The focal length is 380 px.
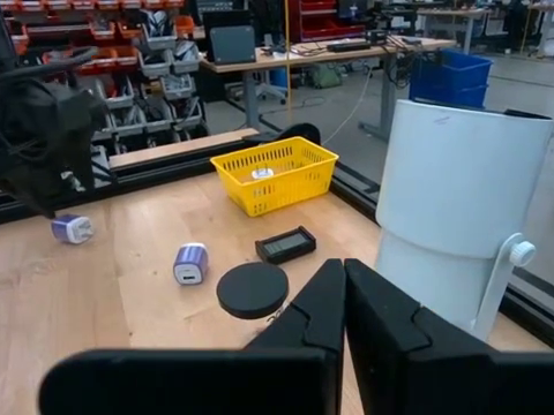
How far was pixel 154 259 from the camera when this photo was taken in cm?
44.5

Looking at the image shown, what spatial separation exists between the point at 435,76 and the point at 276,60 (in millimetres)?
1372

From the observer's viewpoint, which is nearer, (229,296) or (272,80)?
(229,296)

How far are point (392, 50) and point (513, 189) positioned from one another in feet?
8.200

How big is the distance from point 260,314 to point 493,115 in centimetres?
18.2

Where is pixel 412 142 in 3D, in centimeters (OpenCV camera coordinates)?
(9.0, -4.3, 24.1)

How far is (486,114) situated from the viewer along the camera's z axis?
21.2 centimetres

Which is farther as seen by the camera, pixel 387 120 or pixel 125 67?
pixel 387 120

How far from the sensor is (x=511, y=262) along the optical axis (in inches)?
9.05

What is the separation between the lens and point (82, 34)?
188.2 centimetres

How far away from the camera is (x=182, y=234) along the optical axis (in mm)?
487

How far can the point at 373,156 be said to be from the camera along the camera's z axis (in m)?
2.536

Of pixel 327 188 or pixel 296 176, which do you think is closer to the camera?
pixel 296 176

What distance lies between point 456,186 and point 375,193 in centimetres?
28.3

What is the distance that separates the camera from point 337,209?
0.513 metres

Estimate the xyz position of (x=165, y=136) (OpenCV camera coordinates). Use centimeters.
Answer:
(-61.4, -39.5, 213.6)

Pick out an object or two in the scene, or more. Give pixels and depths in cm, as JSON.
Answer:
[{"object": "black disc", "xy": [252, 287], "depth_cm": 24.4}]

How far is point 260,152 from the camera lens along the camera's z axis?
587 mm
